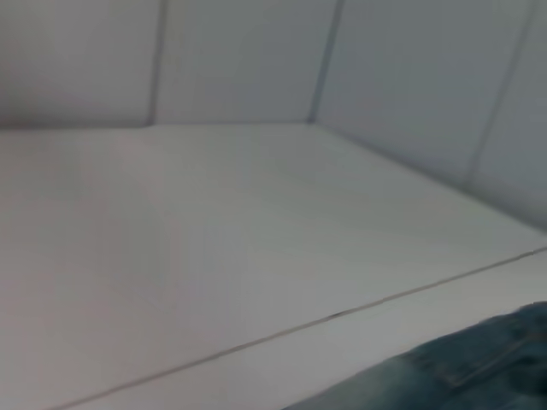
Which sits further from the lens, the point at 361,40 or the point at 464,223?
The point at 361,40 is the farther one.

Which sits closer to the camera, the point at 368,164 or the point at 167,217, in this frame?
The point at 167,217, it seems.

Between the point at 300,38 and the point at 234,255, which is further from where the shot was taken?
The point at 300,38 is the farther one.

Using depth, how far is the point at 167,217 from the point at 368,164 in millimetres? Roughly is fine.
That's roughly 495 mm.

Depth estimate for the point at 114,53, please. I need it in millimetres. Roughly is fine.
Around 880 mm.

